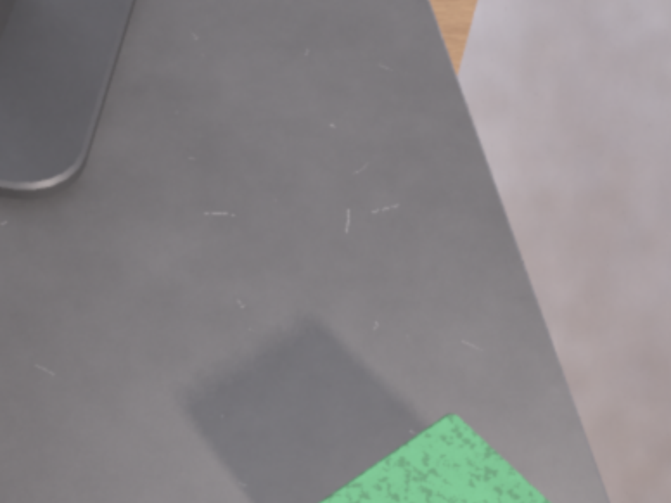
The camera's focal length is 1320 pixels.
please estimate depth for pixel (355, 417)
Roughly 19.7 inches.
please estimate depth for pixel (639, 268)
Roughly 31.8 inches.
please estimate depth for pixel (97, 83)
Roughly 23.4 inches.
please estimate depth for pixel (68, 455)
Roughly 18.6 inches.
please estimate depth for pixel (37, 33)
Roughly 24.1 inches.
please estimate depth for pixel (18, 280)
Roughly 20.6 inches.
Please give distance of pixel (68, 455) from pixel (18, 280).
Roughly 3.4 inches.
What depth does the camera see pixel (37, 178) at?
Roughly 21.6 inches.
